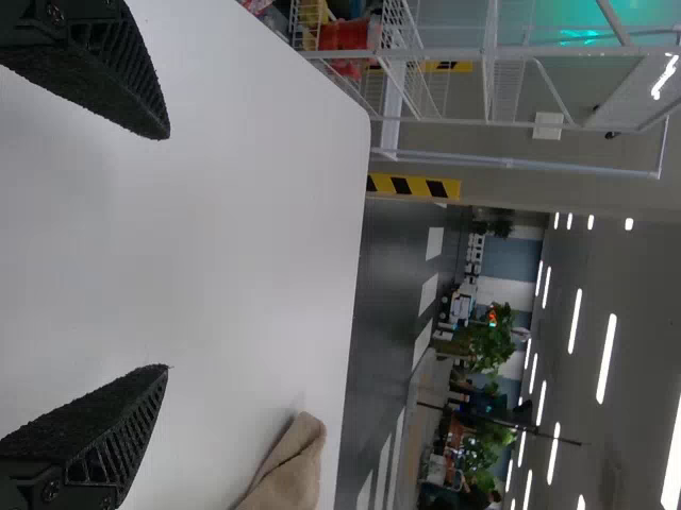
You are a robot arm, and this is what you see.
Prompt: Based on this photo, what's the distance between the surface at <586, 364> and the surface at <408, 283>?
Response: Around 336.9 cm, point to point.

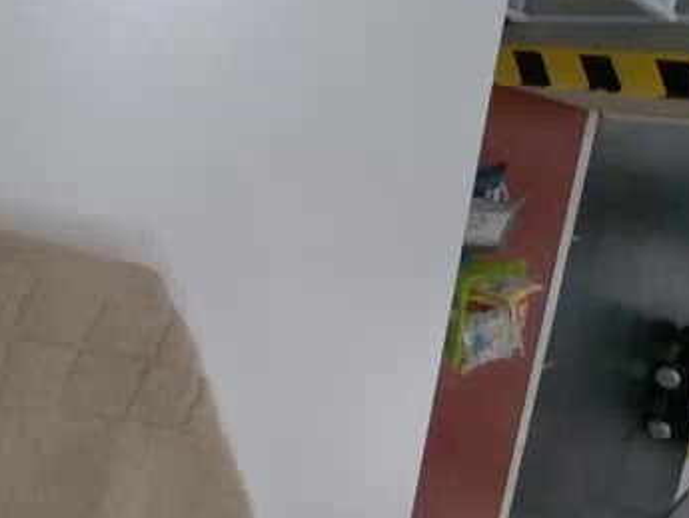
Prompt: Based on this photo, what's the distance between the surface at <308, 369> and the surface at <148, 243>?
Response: Around 15.2 cm, point to point.

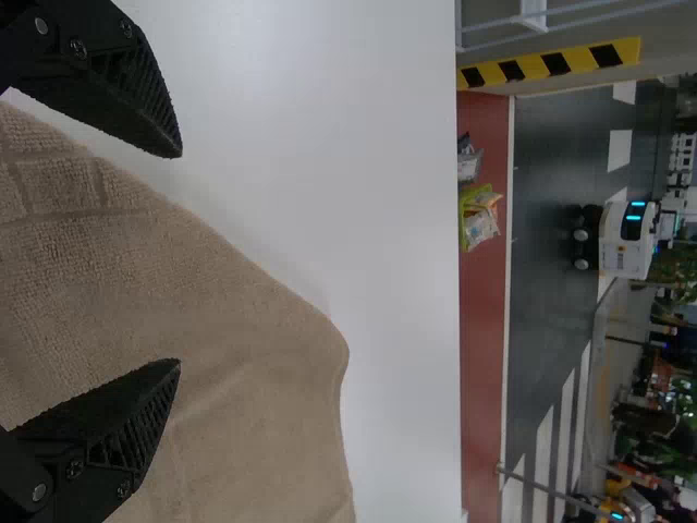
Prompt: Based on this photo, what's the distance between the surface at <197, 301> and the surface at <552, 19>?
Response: Around 204.7 cm, point to point.

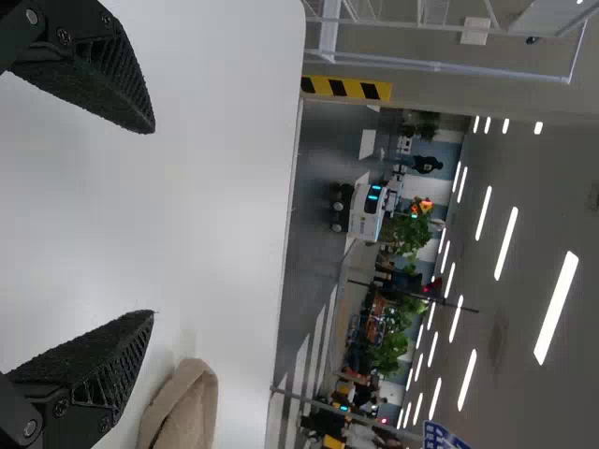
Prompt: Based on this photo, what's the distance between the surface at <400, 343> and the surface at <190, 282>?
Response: Around 994.3 cm, point to point.

